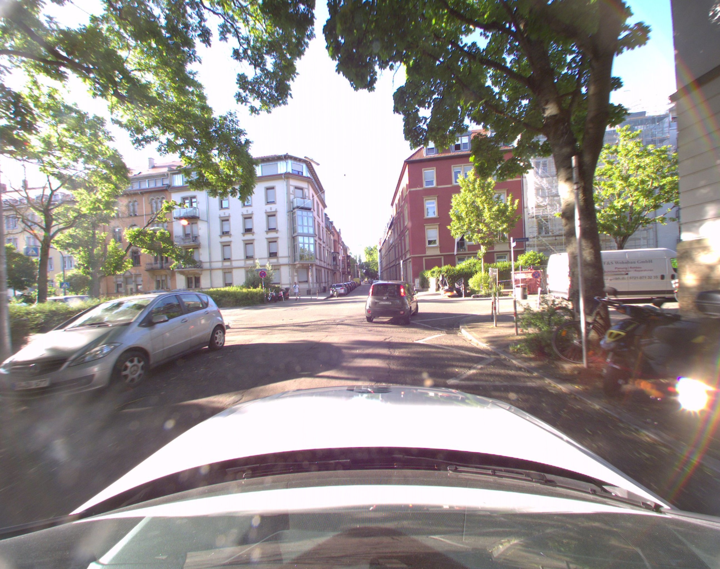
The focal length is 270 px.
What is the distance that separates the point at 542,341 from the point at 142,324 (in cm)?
732

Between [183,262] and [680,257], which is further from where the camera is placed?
[183,262]

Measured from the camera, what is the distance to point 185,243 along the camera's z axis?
33929 millimetres

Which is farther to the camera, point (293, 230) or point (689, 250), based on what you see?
point (293, 230)

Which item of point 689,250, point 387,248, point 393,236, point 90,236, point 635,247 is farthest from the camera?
point 387,248

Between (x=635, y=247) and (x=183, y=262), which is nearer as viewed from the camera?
(x=635, y=247)

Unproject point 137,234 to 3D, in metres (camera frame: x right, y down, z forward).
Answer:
(-23.69, -4.94, 27.98)

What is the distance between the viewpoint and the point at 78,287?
31889mm

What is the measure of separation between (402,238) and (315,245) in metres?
12.2

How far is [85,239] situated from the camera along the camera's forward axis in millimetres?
24466

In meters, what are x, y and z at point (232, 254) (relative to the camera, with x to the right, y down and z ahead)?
(-16.81, -3.57, 34.12)

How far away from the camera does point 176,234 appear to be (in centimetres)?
3535

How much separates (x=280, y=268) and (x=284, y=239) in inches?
139

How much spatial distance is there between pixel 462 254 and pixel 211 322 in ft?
89.4

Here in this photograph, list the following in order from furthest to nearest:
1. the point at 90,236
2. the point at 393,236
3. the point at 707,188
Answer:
the point at 393,236
the point at 90,236
the point at 707,188

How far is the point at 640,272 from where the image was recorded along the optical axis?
1184 centimetres

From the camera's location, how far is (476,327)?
26.3ft

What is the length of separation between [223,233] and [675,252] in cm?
3842

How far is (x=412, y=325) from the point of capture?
29.7ft

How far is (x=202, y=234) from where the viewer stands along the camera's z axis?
34.7 metres

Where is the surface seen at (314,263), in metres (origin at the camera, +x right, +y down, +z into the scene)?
(-6.29, -2.40, 33.25)

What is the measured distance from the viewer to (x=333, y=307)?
16.0 meters

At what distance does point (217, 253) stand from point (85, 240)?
11.9 m
